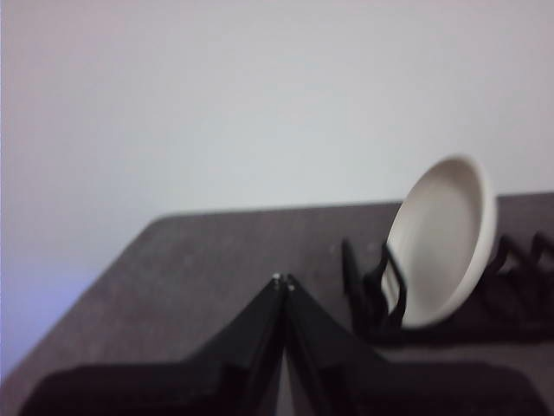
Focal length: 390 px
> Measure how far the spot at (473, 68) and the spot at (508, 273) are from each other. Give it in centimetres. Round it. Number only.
40
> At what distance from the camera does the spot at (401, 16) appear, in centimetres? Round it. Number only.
69
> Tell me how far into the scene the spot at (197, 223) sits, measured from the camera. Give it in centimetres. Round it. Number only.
78
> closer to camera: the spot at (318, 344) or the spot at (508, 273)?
spot at (318, 344)
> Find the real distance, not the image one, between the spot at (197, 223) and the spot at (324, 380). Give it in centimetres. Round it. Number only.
73
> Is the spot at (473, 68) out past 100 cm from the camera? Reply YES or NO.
NO
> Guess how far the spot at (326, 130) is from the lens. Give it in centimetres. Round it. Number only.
76
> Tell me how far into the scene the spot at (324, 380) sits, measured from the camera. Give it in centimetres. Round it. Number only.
7
